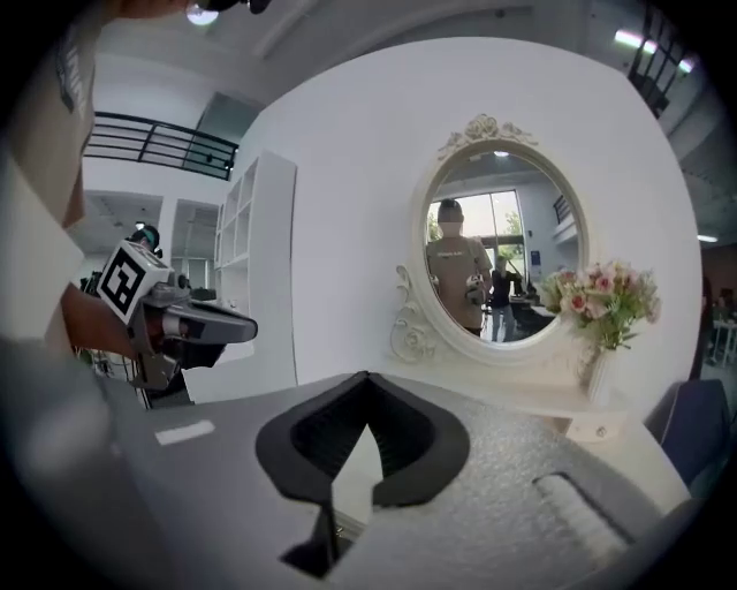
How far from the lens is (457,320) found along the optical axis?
1.488 ft

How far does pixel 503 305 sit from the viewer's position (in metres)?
0.392

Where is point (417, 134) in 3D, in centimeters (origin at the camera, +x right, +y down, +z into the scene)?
(18.1, -56.8, 49.1)

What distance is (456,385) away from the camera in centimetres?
39.2

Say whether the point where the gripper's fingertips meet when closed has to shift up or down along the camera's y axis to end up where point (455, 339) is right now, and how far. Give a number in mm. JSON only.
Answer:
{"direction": "down", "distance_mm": 80}

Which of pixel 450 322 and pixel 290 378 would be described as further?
pixel 290 378

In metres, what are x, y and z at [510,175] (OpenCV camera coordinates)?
(0.404, -0.326, 0.353)

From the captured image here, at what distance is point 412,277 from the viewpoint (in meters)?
0.502

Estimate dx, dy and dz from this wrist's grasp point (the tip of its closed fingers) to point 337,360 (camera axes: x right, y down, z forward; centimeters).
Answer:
(-12.9, 26.6, 65.5)

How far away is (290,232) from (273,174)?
1.169 feet

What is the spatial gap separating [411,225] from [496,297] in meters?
0.319

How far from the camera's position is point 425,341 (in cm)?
49.1

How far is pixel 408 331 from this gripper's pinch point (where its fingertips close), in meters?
0.441

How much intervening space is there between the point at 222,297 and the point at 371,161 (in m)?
1.387

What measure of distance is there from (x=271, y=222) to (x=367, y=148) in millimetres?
621

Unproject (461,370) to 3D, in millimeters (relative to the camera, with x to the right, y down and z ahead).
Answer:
(265, 226, 433)

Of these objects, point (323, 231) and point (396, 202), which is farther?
point (323, 231)

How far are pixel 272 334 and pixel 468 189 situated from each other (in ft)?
3.520

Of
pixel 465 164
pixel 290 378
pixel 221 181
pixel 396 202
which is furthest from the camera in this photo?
pixel 221 181

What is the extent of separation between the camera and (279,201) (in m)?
0.869

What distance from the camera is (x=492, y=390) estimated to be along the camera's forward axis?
346mm

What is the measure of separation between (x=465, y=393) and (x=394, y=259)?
1.470ft

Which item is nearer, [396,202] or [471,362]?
[471,362]

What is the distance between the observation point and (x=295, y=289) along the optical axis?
3.069 feet

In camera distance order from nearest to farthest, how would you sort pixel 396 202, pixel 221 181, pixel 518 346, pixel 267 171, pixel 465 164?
pixel 518 346 → pixel 465 164 → pixel 396 202 → pixel 267 171 → pixel 221 181

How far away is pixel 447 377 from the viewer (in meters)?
0.433

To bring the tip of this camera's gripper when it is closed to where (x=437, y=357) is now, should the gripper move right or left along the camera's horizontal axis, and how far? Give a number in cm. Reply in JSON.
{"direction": "right", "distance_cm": 21.2}
